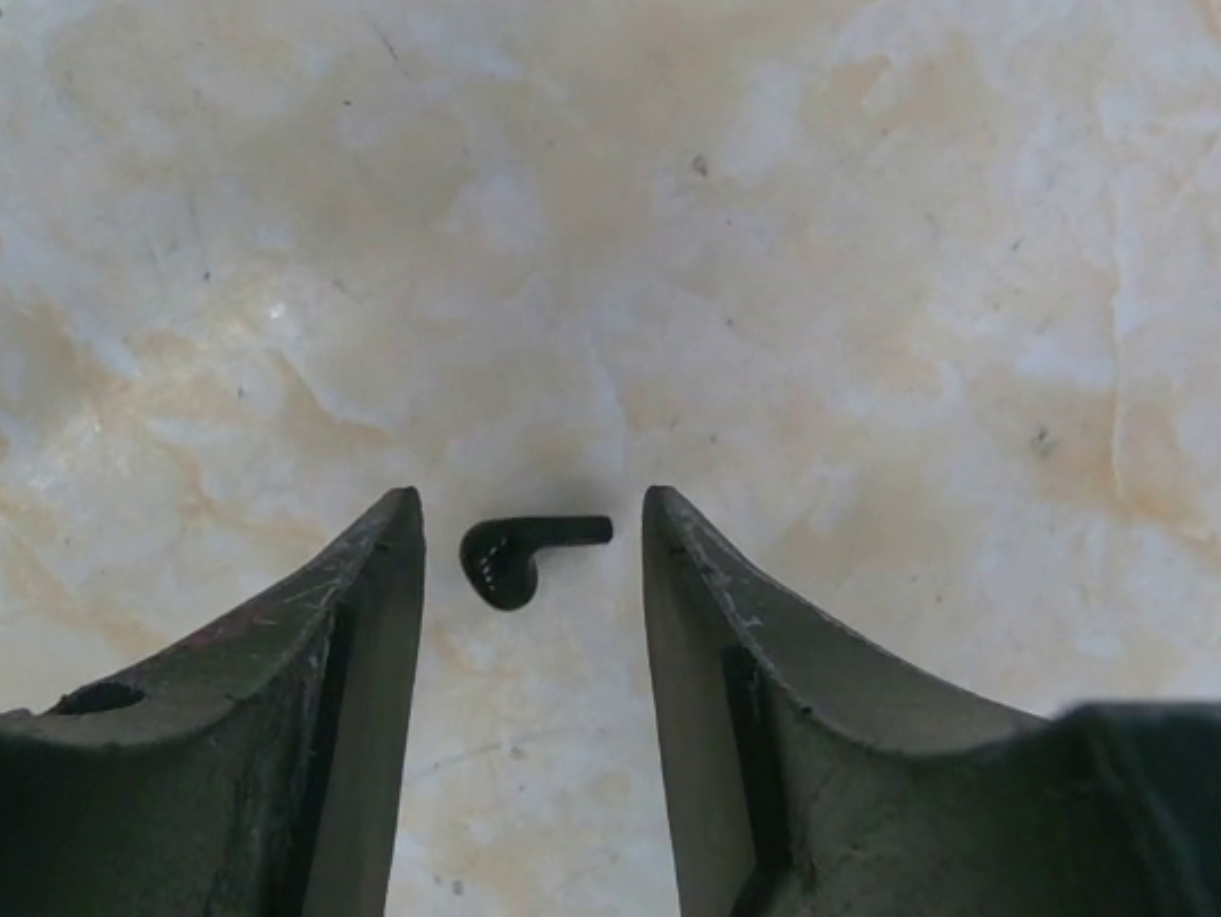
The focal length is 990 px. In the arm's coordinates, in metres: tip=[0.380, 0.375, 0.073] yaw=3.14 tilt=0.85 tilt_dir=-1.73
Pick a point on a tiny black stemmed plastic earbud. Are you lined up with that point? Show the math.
Tiny black stemmed plastic earbud: at (500, 543)
Spot straight below the gripper: (490, 469)
Error right in the image ≈ 0.002 m
Error up in the image ≈ -0.015 m
Image right, in the arm's axes = (cos(yaw), sin(yaw)) = (cos(3.14), sin(3.14)) = (-1.000, 0.002)
Image up, in the arm's axes = (-sin(yaw), cos(yaw)) = (-0.002, -1.000)
Move = error right · image right + error up · image up = 0.002 · (-1.000, 0.002) + (-0.015) · (-0.002, -1.000) = (-0.002, 0.015) m
Goal = tip + move = (0.380, 0.375) + (-0.002, 0.015) = (0.378, 0.390) m
Length of the move = √((-0.002)² + 0.015²) = 0.015 m
Lined up (within 0.02 m)? 0.015 < 0.02, so yes
